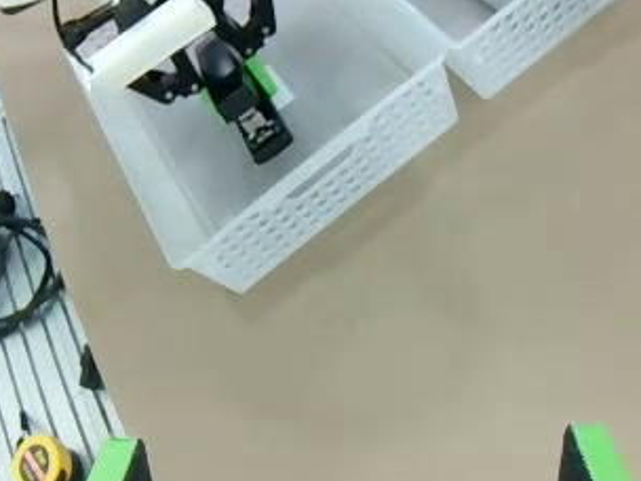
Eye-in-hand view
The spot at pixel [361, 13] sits 0.56 meters from the camera.
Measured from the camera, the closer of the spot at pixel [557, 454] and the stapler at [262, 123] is the spot at pixel [557, 454].
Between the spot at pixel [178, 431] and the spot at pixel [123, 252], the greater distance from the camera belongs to the spot at pixel [123, 252].
